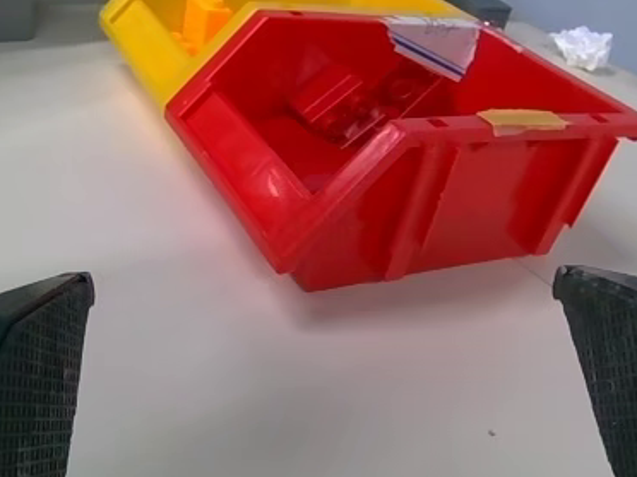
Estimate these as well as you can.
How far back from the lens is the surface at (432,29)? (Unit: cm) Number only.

35.8

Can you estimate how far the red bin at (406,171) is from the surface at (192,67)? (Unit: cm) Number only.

12.8

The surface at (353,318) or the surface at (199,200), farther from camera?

surface at (199,200)

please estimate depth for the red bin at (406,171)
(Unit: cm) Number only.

24.9

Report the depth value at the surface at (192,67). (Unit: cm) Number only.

31.9

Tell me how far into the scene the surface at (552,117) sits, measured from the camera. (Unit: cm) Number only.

28.2

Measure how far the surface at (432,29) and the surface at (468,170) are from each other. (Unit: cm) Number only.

11.9

